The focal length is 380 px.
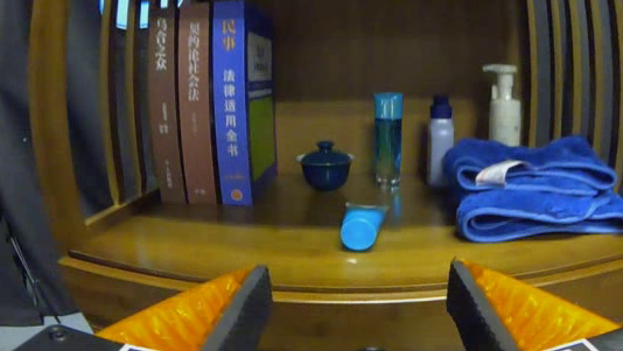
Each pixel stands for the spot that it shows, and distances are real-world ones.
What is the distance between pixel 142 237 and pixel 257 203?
16.0 cm

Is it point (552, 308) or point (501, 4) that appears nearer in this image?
point (552, 308)

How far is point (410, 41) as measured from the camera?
54.1cm

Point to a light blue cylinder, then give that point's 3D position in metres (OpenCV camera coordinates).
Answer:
[361,226], at (0.043, 0.053, 0.336)

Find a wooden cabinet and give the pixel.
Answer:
[50,65]

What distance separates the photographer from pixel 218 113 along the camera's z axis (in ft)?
1.419

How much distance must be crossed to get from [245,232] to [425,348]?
8.71 inches

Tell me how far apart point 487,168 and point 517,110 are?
0.616 ft

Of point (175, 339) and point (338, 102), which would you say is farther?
point (338, 102)

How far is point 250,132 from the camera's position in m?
0.456

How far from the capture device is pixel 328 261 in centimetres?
32.8

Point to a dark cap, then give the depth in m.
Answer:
(441, 109), 0.492 m

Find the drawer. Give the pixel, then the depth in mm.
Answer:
(348, 336), 272 mm

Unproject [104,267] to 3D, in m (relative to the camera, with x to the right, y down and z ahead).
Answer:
(-0.188, 0.102, 0.303)

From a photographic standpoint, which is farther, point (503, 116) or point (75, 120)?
point (75, 120)

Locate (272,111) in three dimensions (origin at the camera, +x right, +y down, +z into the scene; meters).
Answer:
(-0.062, -0.113, 0.587)

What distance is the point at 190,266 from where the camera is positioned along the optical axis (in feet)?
1.044

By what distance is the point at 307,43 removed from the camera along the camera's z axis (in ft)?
1.847

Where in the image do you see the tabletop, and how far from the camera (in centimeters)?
(254, 246), 36.3 centimeters

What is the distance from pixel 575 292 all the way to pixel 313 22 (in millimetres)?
537

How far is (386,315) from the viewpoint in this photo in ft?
0.863

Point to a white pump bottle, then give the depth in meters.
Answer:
(503,107), 0.470 meters

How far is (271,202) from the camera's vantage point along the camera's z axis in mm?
493
